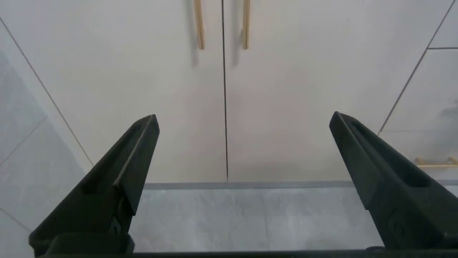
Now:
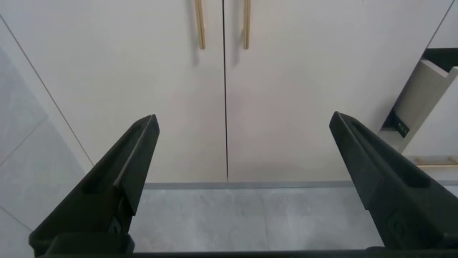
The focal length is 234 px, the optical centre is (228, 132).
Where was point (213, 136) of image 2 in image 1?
[213, 136]
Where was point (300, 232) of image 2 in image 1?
[300, 232]
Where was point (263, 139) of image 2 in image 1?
[263, 139]
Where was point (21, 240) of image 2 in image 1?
[21, 240]
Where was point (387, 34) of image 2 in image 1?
[387, 34]
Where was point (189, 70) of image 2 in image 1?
[188, 71]
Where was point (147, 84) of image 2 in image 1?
[147, 85]
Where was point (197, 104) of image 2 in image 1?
[197, 104]
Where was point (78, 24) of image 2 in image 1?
[77, 24]
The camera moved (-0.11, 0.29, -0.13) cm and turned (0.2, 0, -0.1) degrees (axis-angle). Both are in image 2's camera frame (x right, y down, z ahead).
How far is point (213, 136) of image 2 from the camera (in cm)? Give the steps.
Same point in image 1: (213, 136)
Lens distortion: small
With the camera's turn undone = (213, 136) rotated by (-0.2, 0, 0.1) degrees = (213, 137)
Shift in y = 137 - 136 = 1 px, too small to triangulate
Depth by eye ≈ 61.3 cm
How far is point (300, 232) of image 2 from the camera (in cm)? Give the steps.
Same point in image 1: (300, 232)
Lens distortion: small
With the camera's turn undone = (300, 232) rotated by (-0.2, 0, 0.1) degrees = (300, 233)
Shift in y = 233 - 232 = 1 px, too small to triangulate
Depth by eye ≈ 72.9 cm
